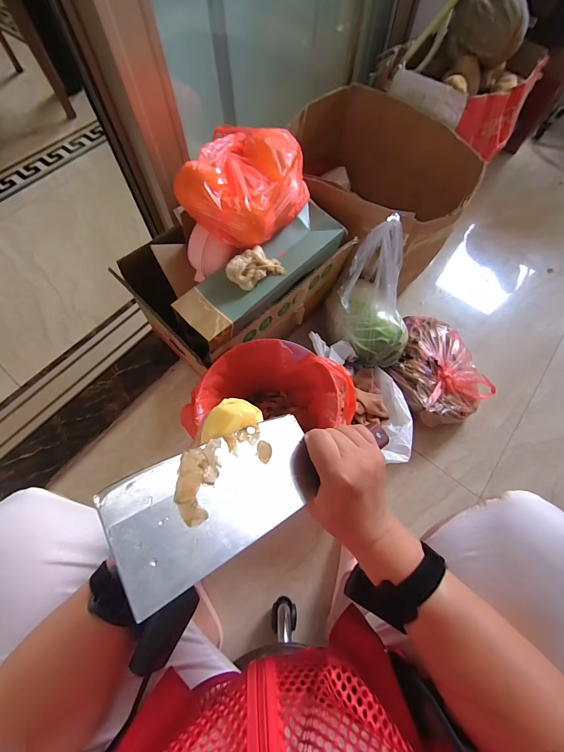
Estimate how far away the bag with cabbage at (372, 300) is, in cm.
66.8
